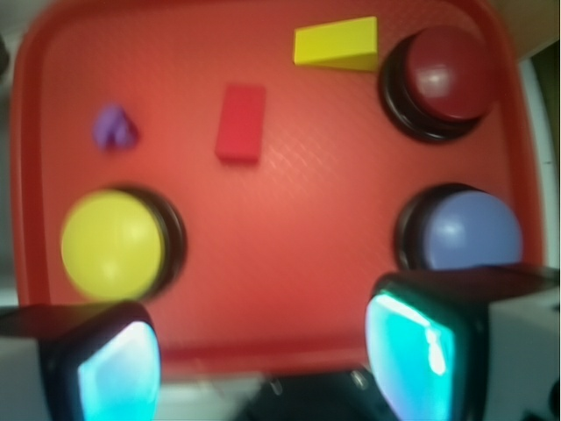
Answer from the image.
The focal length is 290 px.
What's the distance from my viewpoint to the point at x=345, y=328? The point at x=345, y=328 sits about 0.222 meters away.
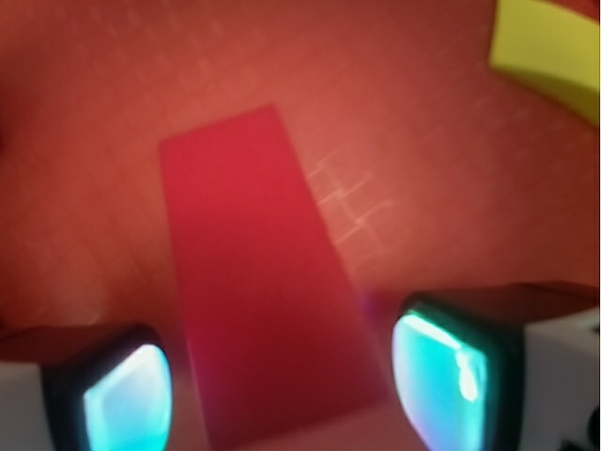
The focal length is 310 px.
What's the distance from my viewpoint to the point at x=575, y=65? The point at x=575, y=65 sits about 0.073 meters away.
